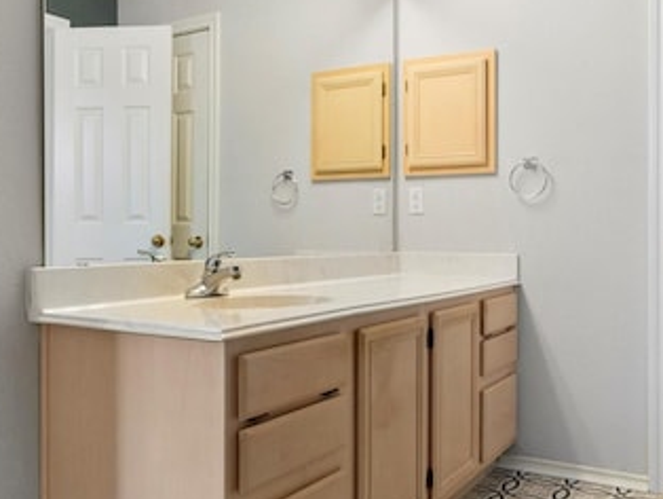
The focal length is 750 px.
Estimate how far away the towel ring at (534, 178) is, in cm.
281.2
